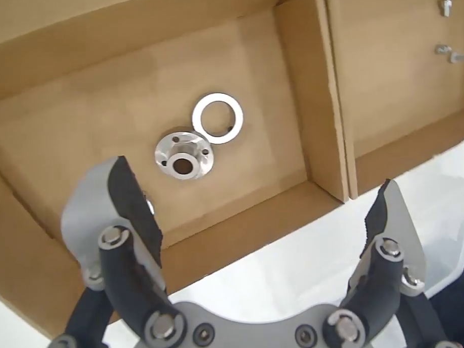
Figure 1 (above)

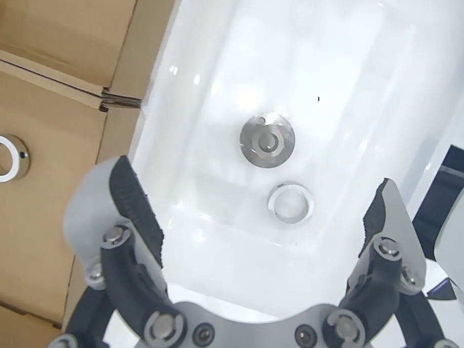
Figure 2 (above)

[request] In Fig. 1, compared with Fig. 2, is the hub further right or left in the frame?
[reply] Left.
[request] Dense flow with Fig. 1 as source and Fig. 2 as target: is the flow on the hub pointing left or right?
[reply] Right.
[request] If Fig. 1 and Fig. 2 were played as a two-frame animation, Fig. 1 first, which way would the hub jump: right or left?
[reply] Right.
